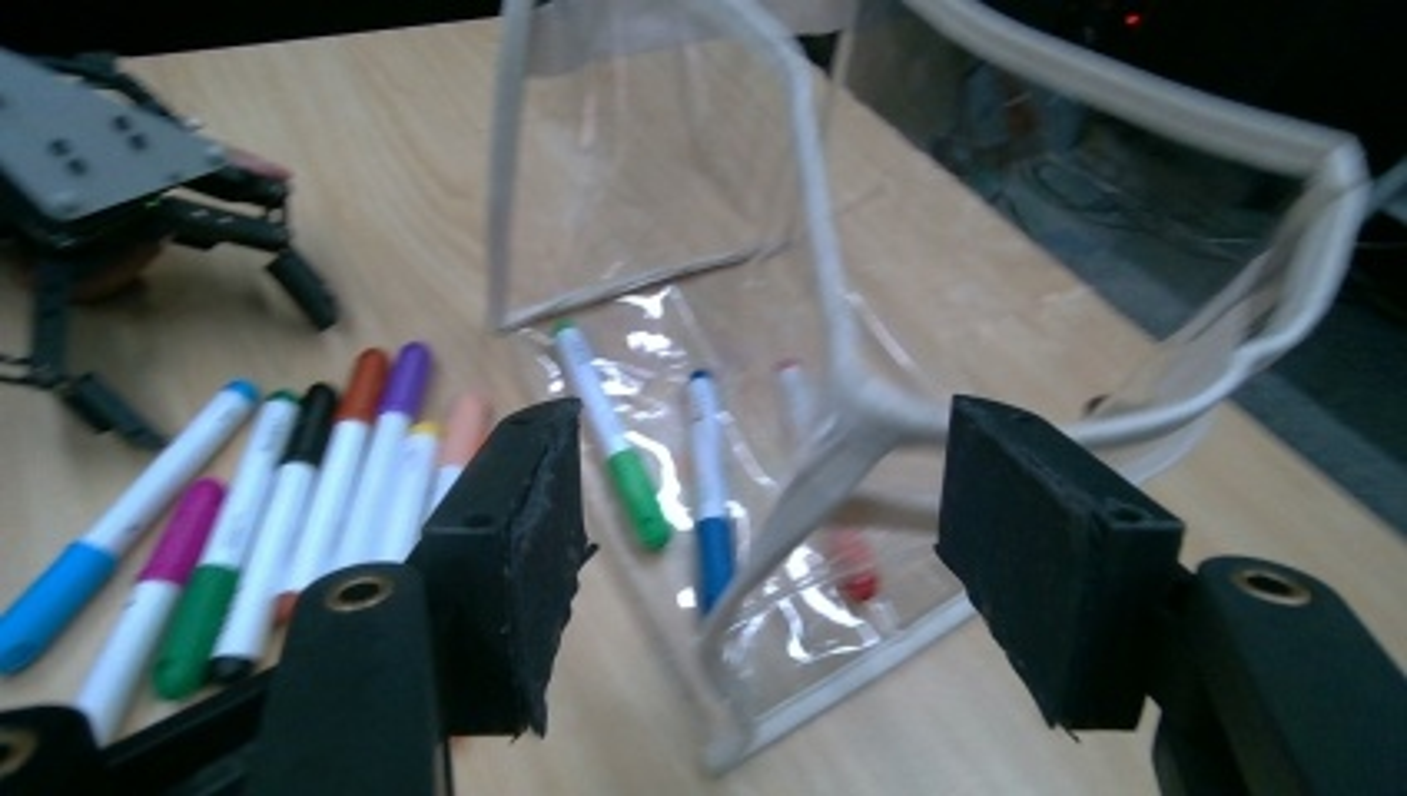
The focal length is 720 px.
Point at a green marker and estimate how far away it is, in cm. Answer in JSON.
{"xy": [194, 631], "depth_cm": 25.5}
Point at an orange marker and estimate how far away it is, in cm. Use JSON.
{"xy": [360, 402], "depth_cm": 32.6}
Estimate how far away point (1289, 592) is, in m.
0.07
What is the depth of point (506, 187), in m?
0.29
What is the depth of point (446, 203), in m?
0.44
